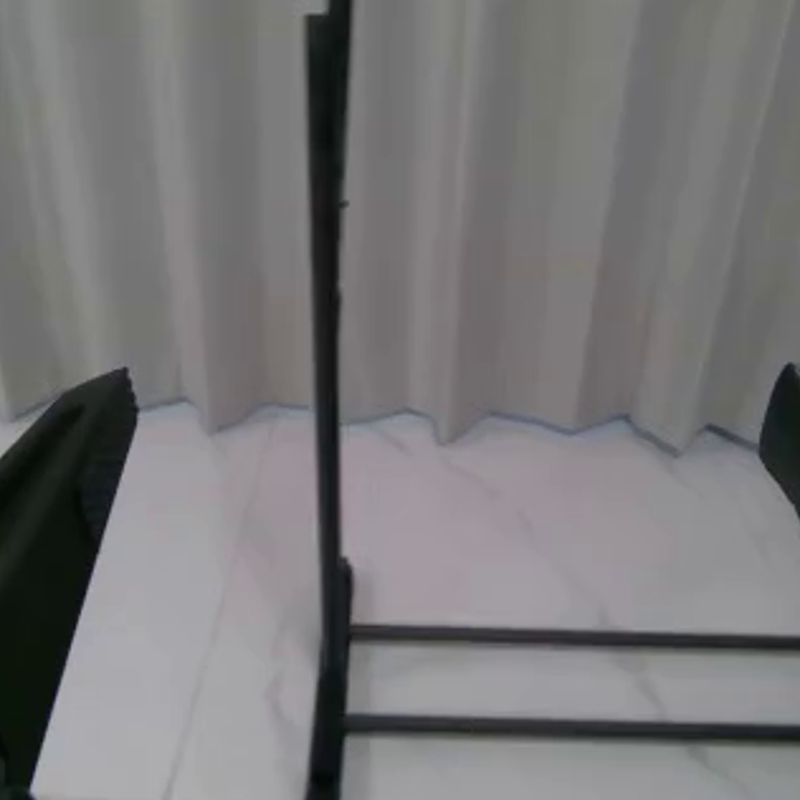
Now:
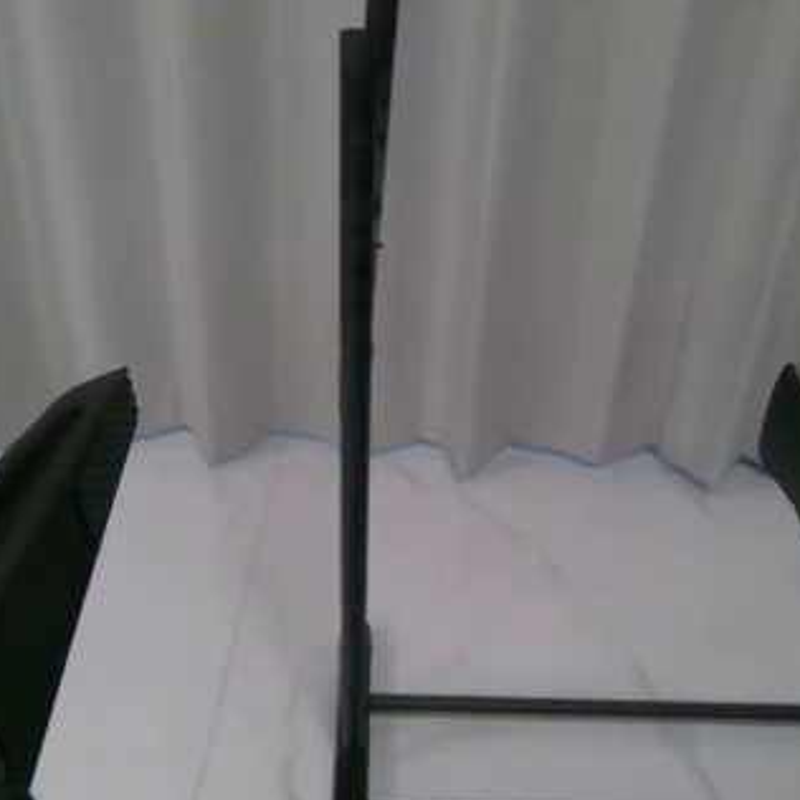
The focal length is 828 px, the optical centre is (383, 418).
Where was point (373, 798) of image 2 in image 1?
[351, 712]
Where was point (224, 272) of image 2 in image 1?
[220, 250]
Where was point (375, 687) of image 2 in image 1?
[357, 618]
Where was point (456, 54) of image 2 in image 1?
[431, 46]
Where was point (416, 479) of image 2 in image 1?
[402, 444]
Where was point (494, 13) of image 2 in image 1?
[465, 9]
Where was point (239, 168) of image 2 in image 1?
[233, 153]
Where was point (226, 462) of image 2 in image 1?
[223, 430]
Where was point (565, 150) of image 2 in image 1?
[534, 135]
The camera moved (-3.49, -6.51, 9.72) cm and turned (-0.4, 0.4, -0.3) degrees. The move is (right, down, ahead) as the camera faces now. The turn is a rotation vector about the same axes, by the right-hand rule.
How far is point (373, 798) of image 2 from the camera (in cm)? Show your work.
Same point in image 1: (351, 712)
Lens distortion: small
Corrected for the turn = (351, 712) rotated by (0.4, -0.4, 0.3) degrees = (344, 705)
Parallax in y = 705 - 798 = -93 px
Pixels from centre = 705 - 418 = 287 px
Depth = (focal length * move down - pixels from centre * move ahead) / parallax = (828 * (-6.51) - 287 * 9.72) / (-93) = (-5390.28 - 2789.64) / (-93) = -8179.92 / (-93) = 88.0 cm
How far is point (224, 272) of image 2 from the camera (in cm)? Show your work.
Same point in image 1: (220, 250)
Lens distortion: small
Corrected for the turn = (220, 250) rotated by (0.4, -0.4, 0.3) degrees = (215, 243)
Parallax in y = 243 - 272 = -29 px
Pixels from centre = 243 - 418 = -175 px
Depth = (focal length * move down - pixels from centre * move ahead) / parallax = (828 * (-6.51) - (-175) * 9.72) / (-29) = (-5390.28 - (-1701)) / (-29) = -3689.28 / (-29) = 127.2 cm
